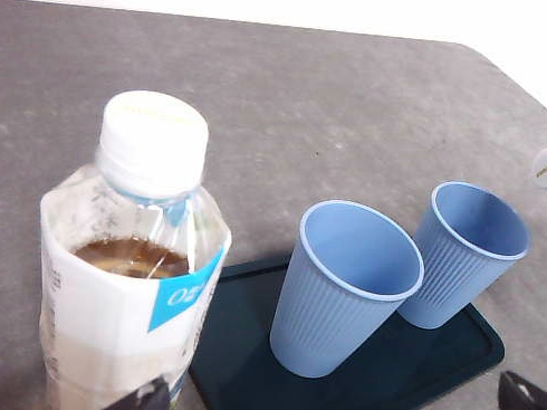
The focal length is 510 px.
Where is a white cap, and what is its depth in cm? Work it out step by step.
Position in the image: (154, 135)
Edge pixels: (144, 197), (159, 93)
Apparent size = sqrt((159 - 144)^2 + (197 - 93)^2) = 105 px
Physical size: about 3.3 cm
Distance from the camera = focal length * physical size / apparent size = 510 * 3.3 / 105 = 16.0 cm
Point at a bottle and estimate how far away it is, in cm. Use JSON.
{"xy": [137, 236], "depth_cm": 16.3}
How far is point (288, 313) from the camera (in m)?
0.332
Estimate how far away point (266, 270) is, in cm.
42.1
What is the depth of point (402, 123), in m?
0.705
